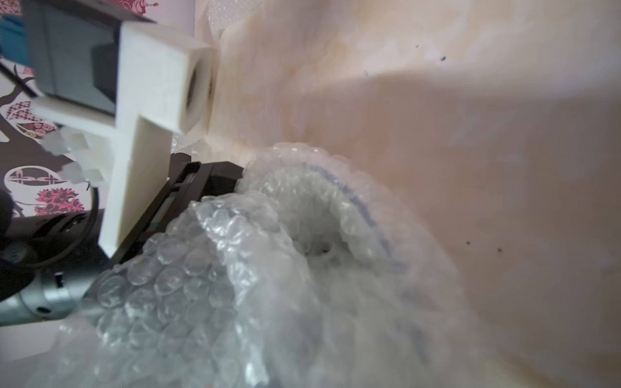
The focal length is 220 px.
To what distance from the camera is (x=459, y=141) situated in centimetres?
9.2

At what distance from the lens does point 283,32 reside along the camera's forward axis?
0.680 feet

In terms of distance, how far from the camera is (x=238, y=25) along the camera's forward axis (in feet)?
1.01

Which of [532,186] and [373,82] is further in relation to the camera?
[373,82]

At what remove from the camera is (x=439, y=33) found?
96 mm

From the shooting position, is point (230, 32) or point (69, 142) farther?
point (230, 32)

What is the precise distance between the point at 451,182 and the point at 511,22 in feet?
0.19

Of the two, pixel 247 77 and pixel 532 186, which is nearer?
pixel 532 186

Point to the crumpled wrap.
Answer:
(235, 268)

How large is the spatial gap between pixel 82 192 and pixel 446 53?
0.75 metres

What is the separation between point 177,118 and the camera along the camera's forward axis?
0.08 meters

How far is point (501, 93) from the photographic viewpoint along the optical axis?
0.08 meters

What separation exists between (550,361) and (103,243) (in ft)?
0.58

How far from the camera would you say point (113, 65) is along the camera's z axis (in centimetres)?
7.2

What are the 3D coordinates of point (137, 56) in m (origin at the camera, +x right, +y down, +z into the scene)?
(-0.054, -0.040, 0.071)

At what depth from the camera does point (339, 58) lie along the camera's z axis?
0.482 feet

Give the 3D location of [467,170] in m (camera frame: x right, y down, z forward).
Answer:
(0.068, -0.007, 0.090)
